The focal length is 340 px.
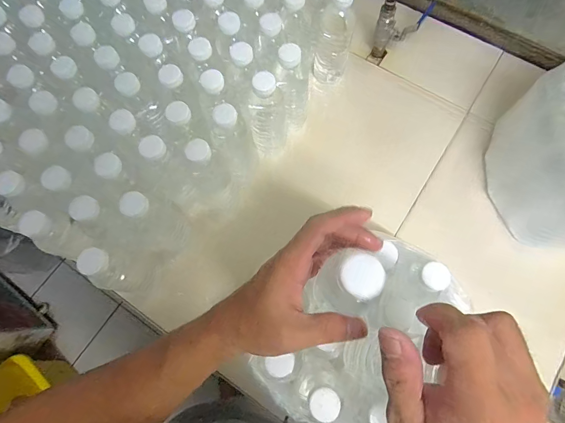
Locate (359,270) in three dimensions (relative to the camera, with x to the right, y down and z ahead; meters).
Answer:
(0.053, 0.040, 0.232)

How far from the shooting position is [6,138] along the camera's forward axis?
0.45 meters

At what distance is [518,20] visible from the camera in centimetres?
61.8

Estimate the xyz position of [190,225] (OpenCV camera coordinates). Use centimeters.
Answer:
(-15.6, 2.4, 57.5)

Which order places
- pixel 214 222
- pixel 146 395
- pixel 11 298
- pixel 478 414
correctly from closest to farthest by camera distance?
pixel 478 414, pixel 146 395, pixel 214 222, pixel 11 298

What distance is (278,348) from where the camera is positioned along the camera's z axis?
260 mm

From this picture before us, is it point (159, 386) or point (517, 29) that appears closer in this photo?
point (159, 386)

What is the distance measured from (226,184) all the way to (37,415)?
402 millimetres

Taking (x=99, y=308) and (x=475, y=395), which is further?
(x=99, y=308)

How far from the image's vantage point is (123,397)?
25.9 cm

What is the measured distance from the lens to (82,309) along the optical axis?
146.4cm

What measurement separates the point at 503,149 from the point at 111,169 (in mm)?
586

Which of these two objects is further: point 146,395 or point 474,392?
point 146,395

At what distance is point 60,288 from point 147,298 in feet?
3.56

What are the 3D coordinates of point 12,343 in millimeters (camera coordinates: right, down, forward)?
(-840, 410, 1054)

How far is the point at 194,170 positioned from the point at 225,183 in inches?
2.42

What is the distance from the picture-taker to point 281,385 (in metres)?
0.39

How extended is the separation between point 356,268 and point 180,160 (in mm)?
381

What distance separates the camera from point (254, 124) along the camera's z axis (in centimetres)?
55.3

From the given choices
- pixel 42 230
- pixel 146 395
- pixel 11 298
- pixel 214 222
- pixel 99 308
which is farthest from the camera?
pixel 99 308

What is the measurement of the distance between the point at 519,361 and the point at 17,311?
1586 mm

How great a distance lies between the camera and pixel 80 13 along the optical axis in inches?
19.90

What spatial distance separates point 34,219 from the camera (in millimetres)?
399
